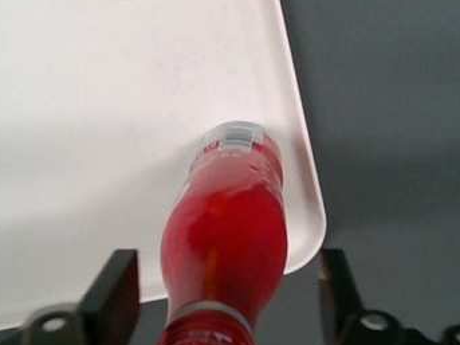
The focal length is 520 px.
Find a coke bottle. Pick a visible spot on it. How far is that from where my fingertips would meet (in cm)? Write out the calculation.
Where the fingertips would meet: pixel (221, 273), depth ≈ 15.5 cm
Coke bottle: pixel (221, 243), depth ≈ 18.2 cm
Ahead = object depth - fingertip depth = 18.2 - 15.5 = 2.7 cm
Right of the fingertips ≈ -0.2 cm
Down from the fingertips ≈ -0.1 cm
Straight-line distance = sqrt(ahead^2 + right^2 + down^2) = sqrt(2.7^2 + (-0.2)^2 + (-0.1)^2) = 2.7 cm
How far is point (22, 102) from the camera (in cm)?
30.6
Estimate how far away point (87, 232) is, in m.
0.319
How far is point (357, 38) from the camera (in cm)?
29.9
